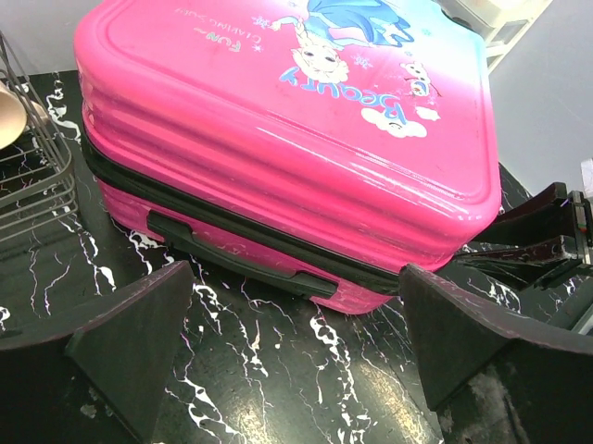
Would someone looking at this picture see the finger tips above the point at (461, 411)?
Yep.
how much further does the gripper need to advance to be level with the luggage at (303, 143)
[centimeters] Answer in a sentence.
The luggage at (303, 143) lies ahead of the gripper tips, along the gripper axis, by 14.1 cm.
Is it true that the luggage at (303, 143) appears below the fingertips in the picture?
Nope.
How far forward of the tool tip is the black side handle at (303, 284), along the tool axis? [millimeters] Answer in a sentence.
The black side handle at (303, 284) lies ahead of the gripper tips, along the gripper axis, by 123 mm.
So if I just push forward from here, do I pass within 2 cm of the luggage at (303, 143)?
Nope.
